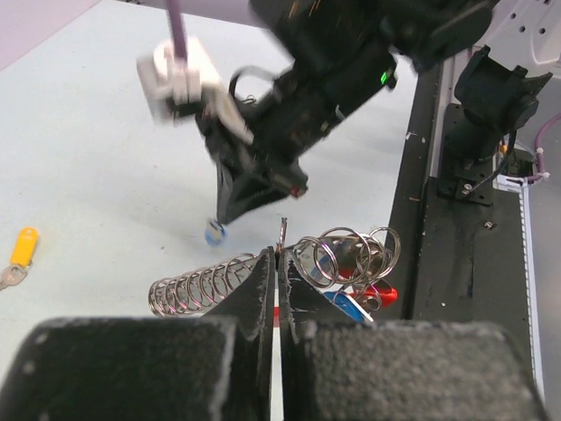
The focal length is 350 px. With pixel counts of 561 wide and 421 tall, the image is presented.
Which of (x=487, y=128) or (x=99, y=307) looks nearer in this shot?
(x=99, y=307)

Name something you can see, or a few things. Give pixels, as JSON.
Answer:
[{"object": "coiled silver chain", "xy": [200, 284]}]

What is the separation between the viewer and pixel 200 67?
21.8 centimetres

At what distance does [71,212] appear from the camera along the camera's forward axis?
441mm

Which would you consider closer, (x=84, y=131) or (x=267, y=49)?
(x=84, y=131)

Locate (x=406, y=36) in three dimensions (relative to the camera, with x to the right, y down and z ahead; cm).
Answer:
(8.3, -11.4, 23.1)

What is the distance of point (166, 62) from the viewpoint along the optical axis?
0.713ft

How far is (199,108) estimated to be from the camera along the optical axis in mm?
225

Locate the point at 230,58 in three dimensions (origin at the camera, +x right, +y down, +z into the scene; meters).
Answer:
(-0.093, -0.281, 0.654)

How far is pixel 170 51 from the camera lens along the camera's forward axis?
0.222 metres

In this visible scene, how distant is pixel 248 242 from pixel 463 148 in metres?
0.320

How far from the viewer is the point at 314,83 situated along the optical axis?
0.836 feet

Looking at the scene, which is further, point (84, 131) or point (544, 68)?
point (84, 131)

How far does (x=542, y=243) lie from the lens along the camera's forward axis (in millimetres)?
425

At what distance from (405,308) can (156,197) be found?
33.0 cm

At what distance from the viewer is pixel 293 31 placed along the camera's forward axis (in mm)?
206

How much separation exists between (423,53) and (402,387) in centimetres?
25.2

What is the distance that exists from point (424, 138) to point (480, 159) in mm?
92
